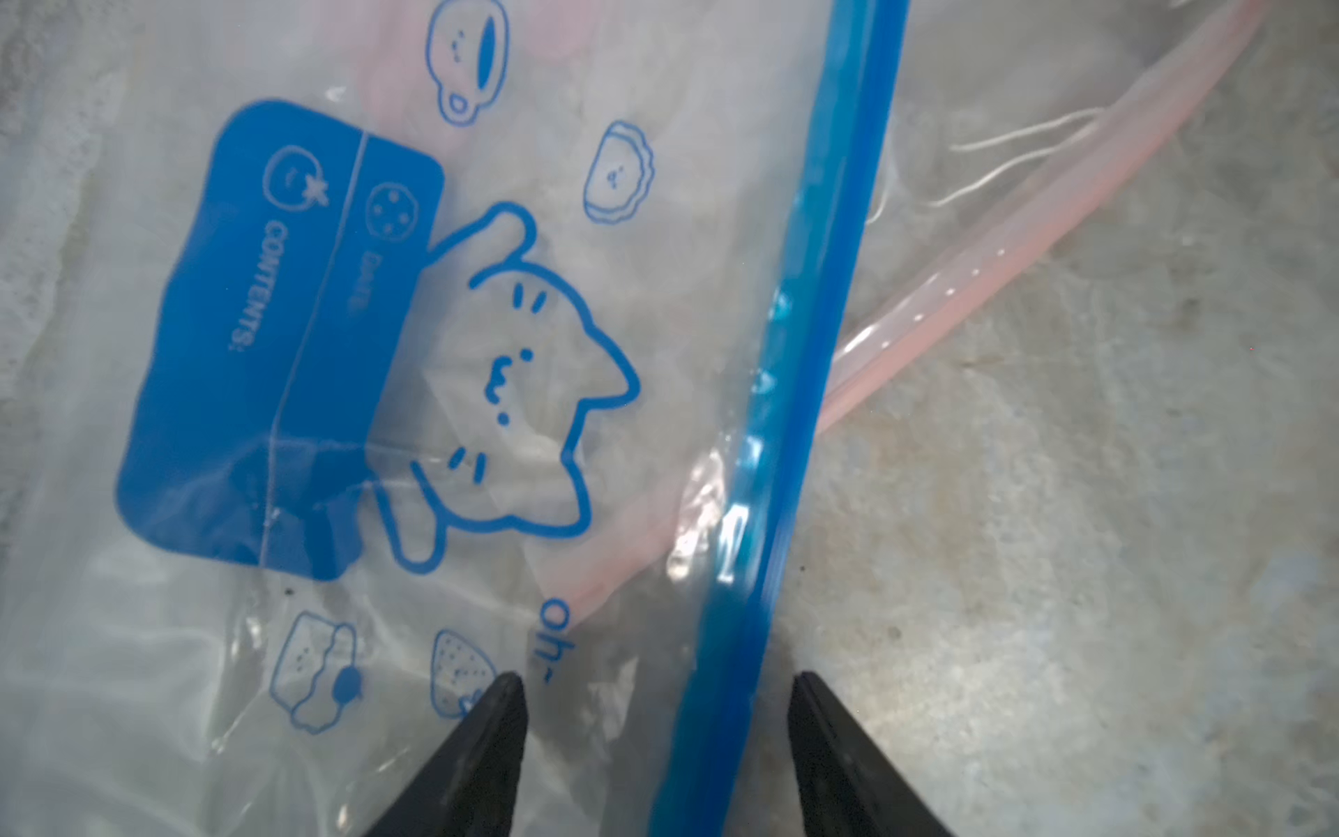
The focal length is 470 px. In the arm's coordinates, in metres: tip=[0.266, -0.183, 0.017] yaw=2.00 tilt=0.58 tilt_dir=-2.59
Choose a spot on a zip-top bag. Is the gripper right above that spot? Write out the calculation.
Zip-top bag: at (507, 406)
Going straight down, the gripper lands at: (661, 684)
Gap right in the image ≈ -0.034 m
Gap up in the image ≈ 0.055 m
Image right, in the arm's axes = (cos(yaw), sin(yaw)) = (cos(2.00), sin(2.00)) = (-0.416, 0.909)
Image up, in the arm's axes = (-sin(yaw), cos(yaw)) = (-0.909, -0.416)
Move = gap right * image right + gap up * image up = -0.034 * (-0.416, 0.909) + 0.055 * (-0.909, -0.416) = (-0.036, -0.054) m
Target = tip + move = (0.266, -0.183) + (-0.036, -0.054) = (0.230, -0.237) m
Distance to move = sqrt((-0.036)^2 + (-0.054)^2) = 0.065 m
Lined up (within 0.02 m)? 0.065 >= 0.02, so no
